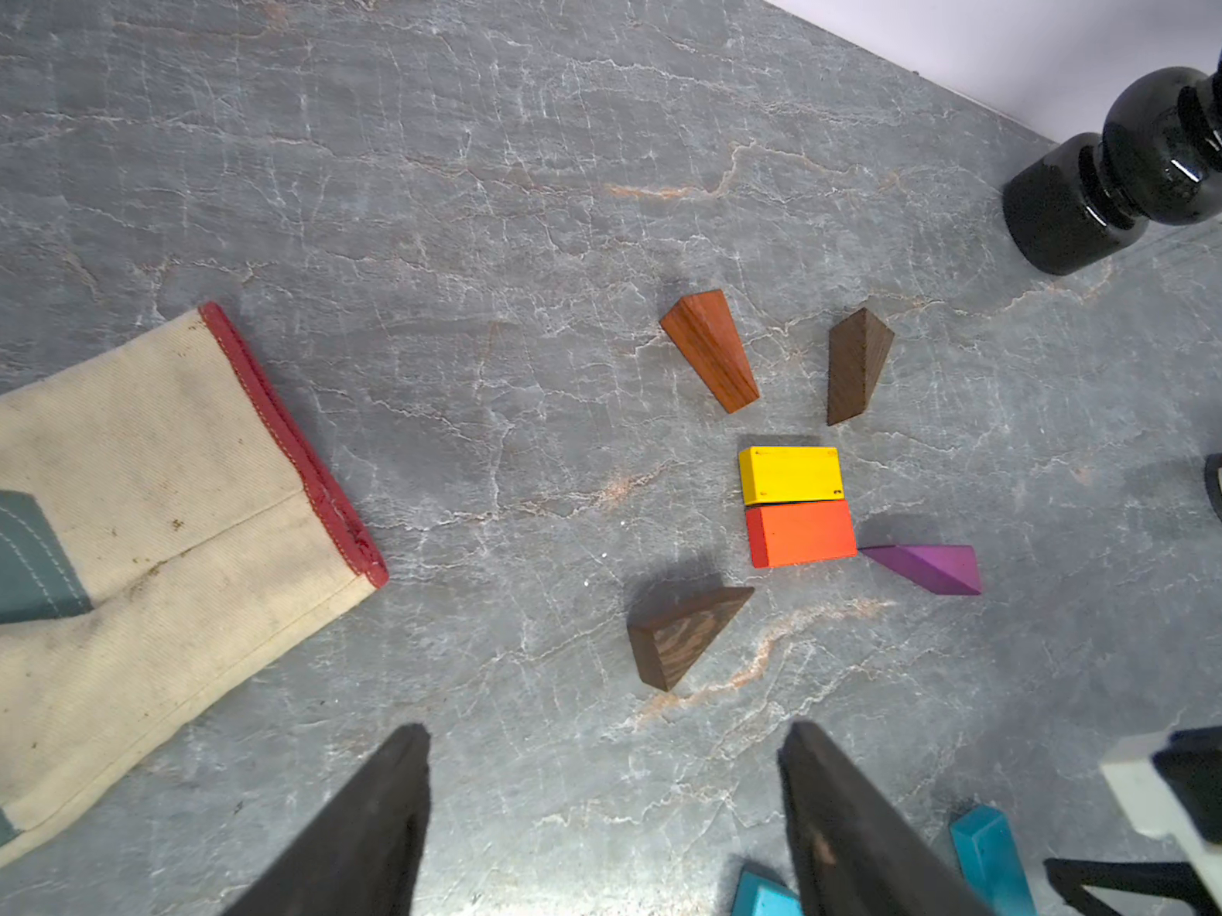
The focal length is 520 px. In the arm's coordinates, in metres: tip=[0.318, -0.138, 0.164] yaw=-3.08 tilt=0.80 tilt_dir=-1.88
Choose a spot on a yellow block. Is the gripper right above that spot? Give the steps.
Yellow block: pixel (783, 475)
Where the gripper would land: (479, 669)
Offset right in the image ~ 0.159 m
Offset up in the image ~ 0.089 m
Image right, in the arm's axes = (cos(yaw), sin(yaw)) = (cos(-3.08), sin(-3.08)) = (-0.998, -0.062)
Image up, in the arm's axes = (-sin(yaw), cos(yaw)) = (0.062, -0.998)
Move = offset right * image right + offset up * image up = 0.159 * (-0.998, -0.062) + 0.089 * (0.062, -0.998) = (-0.153, -0.099) m
New position = tip + move = (0.318, -0.138) + (-0.153, -0.099) = (0.165, -0.237) m
Distance to move = sqrt((-0.153)**2 + (-0.099)**2) = 0.182 m
Lined up (within 0.02 m)? 0.182 >= 0.02, so no
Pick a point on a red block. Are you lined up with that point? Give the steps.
Red block: pixel (799, 533)
Where the gripper would land: (479, 669)
Offset right in the image ~ 0.165 m
Offset up in the image ~ 0.060 m
Image right, in the arm's axes = (cos(yaw), sin(yaw)) = (cos(-3.08), sin(-3.08)) = (-0.998, -0.062)
Image up, in the arm's axes = (-sin(yaw), cos(yaw)) = (0.062, -0.998)
Move = offset right * image right + offset up * image up = 0.165 * (-0.998, -0.062) + 0.060 * (0.062, -0.998) = (-0.161, -0.070) m
New position = tip + move = (0.318, -0.138) + (-0.161, -0.070) = (0.157, -0.208) m
Distance to move = sqrt((-0.161)**2 + (-0.070)**2) = 0.176 m
Lined up (within 0.02 m)? 0.176 >= 0.02, so no
